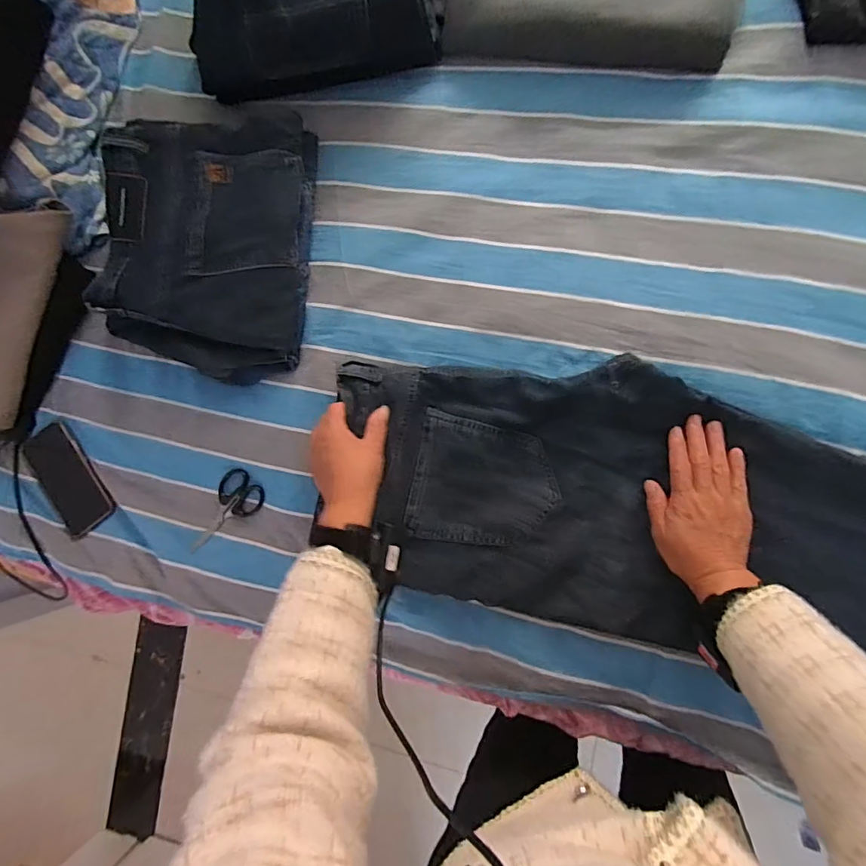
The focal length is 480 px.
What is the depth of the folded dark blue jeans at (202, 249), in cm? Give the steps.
Edges: (246, 118), (246, 385)
Actual span: about 34.0 cm
Span in pixels = 385 - 118 = 267 px
Distance = focal length * actual span / span in pixels = 480 * 34.0 / 267 = 61.1 cm
